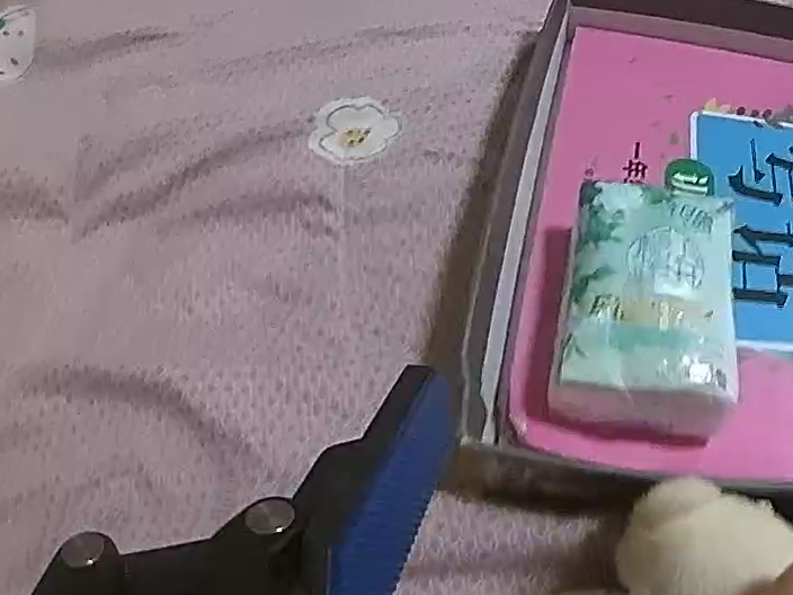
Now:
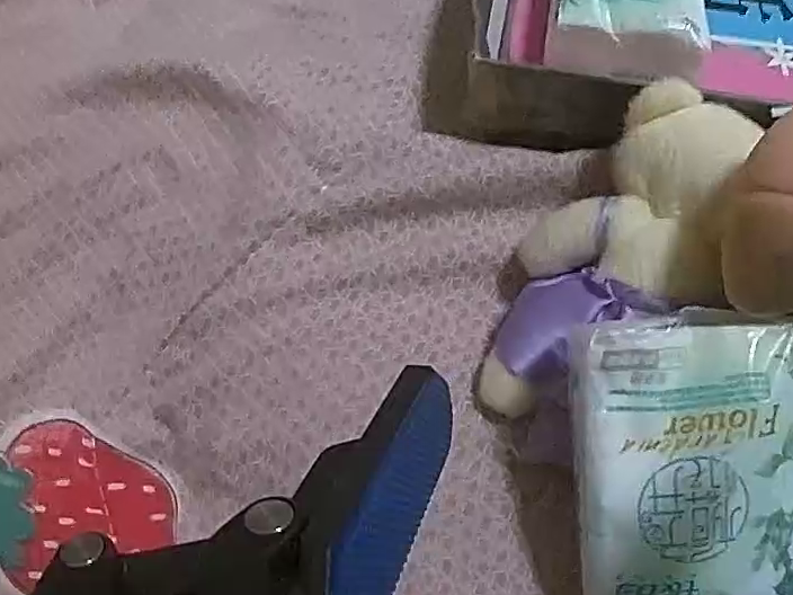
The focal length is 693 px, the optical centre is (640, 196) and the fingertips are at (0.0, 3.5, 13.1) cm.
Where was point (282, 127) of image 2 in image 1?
[261, 471]
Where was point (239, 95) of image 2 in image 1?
[215, 424]
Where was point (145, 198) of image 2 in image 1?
[127, 518]
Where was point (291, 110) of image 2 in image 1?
[269, 454]
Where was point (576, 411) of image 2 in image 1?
out of view
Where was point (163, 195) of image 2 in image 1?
[145, 518]
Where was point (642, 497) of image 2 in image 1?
out of view
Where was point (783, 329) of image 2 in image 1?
out of view
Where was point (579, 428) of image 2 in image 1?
out of view
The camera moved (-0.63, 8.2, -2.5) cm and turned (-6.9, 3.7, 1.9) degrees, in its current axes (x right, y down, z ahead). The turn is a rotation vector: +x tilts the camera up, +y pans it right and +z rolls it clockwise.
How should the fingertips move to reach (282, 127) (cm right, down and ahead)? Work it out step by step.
In image 1: (261, 471)
Lens distortion: too large to triangulate
Depth by eye ≈ 19.3 cm
Right of the camera ≈ -11.1 cm
Down from the camera ≈ -2.1 cm
From the fingertips = (right, down, depth) - fingertips = (-11.1, -2.1, 19.3) - (0.0, 3.5, 13.1) = (-11.1, -5.6, 6.2) cm
Is that point where the fingertips would close? no
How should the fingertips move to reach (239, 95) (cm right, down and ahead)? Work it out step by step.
In image 1: (215, 424)
Lens distortion: too large to triangulate
Depth by eye ≈ 19.1 cm
Right of the camera ≈ -12.7 cm
Down from the camera ≈ -3.2 cm
From the fingertips = (right, down, depth) - fingertips = (-12.7, -3.2, 19.1) - (0.0, 3.5, 13.1) = (-12.7, -6.7, 6.0) cm
Is that point where the fingertips would close? no
